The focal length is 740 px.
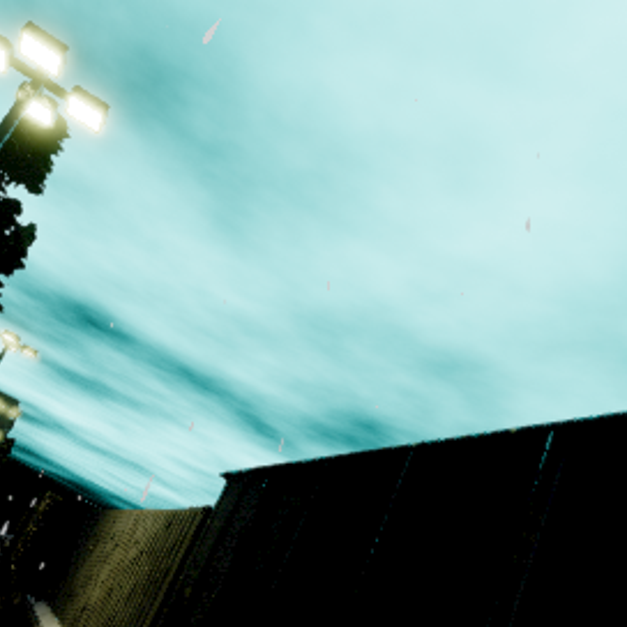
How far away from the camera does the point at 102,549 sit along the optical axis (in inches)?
540

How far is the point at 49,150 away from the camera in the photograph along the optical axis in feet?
106

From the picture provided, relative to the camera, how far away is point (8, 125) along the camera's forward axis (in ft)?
41.3

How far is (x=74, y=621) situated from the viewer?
487 inches

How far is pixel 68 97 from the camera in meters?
13.0

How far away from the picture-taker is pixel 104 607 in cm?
1084
